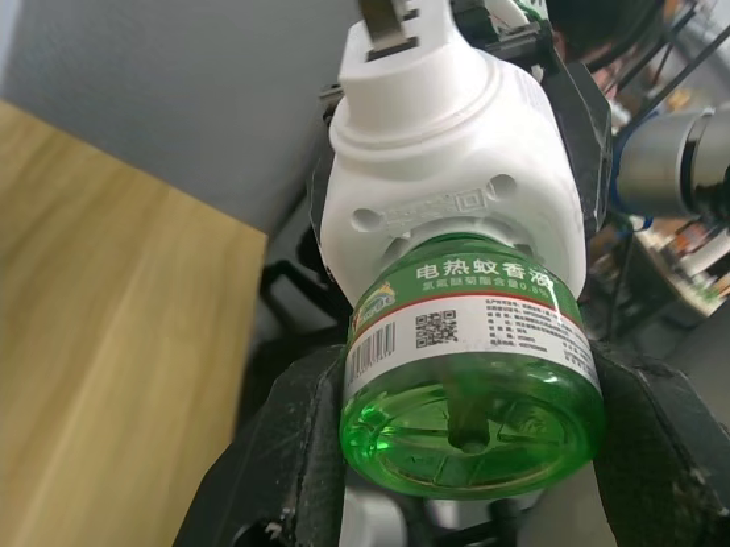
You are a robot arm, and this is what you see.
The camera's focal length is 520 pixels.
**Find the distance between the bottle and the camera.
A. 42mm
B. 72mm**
B

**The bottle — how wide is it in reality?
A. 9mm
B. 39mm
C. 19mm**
B

